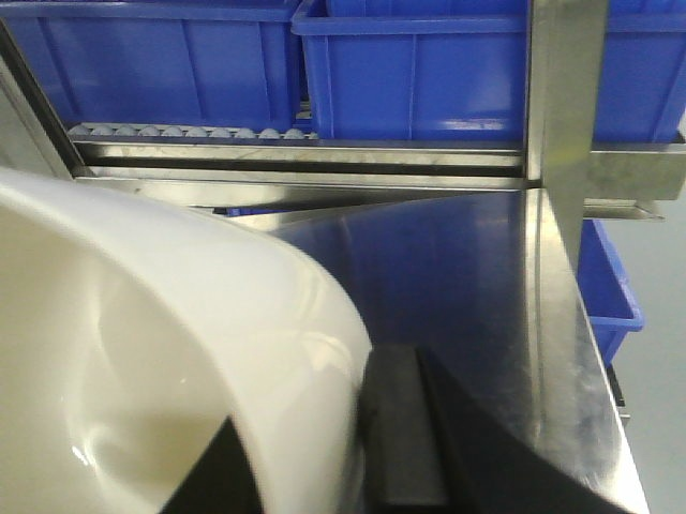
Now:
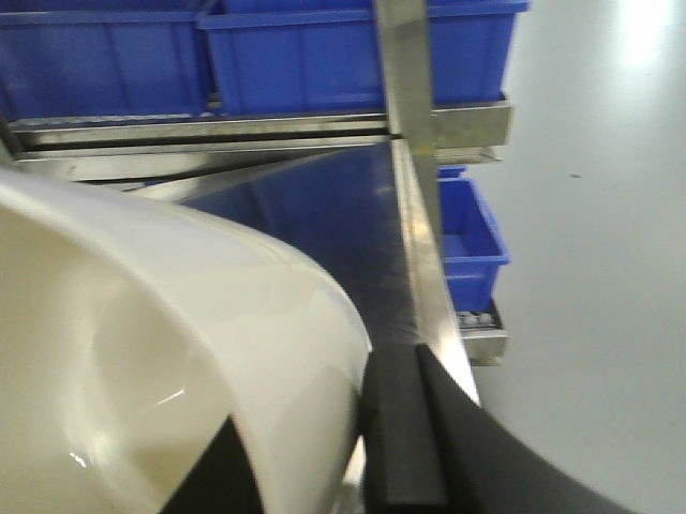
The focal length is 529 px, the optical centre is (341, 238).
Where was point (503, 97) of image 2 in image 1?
[681, 140]
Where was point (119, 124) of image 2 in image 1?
[193, 142]
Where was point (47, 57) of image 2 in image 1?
[118, 56]
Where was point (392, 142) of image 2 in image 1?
[527, 193]
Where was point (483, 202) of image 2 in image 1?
[608, 242]
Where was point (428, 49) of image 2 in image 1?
[598, 79]
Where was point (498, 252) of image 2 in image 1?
[629, 314]
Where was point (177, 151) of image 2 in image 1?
[256, 181]
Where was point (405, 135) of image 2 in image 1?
[546, 182]
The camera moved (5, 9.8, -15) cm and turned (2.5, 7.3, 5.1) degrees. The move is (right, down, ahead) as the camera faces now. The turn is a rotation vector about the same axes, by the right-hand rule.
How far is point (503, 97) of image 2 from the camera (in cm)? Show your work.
In image 1: (681, 140)
Lens distortion: small
Without the rotation = (681, 140) rotated by (-2.5, -7.3, -5.1) degrees = (582, 145)
Disparity in x = 582 − 503 = 79 px
Pixels from centre = 582 − 341 = 241 px
Depth = (focal length × move right − pixels from centre × move ahead) ÷ disparity = (529 × 5 − 241 × (-15)) ÷ 79 = (2645 − (-3615)) ÷ 79 = 6260 ÷ 79 = 79.2 cm
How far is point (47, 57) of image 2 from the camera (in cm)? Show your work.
In image 1: (118, 56)
Lens distortion: small
Without the rotation = (118, 56) rotated by (-2.5, -7.3, -5.1) degrees = (22, 95)
Disparity in y = 95 − 57 = 38 px
Pixels from centre = 95 − 238 = -143 px
Depth = (focal length × move down − pixels from centre × move ahead) ÷ disparity = (529 × 9.8 − (-143) × (-15)) ÷ 38 = (5184.2 − 2145) ÷ 38 = 3039.2 ÷ 38 = 80.0 cm
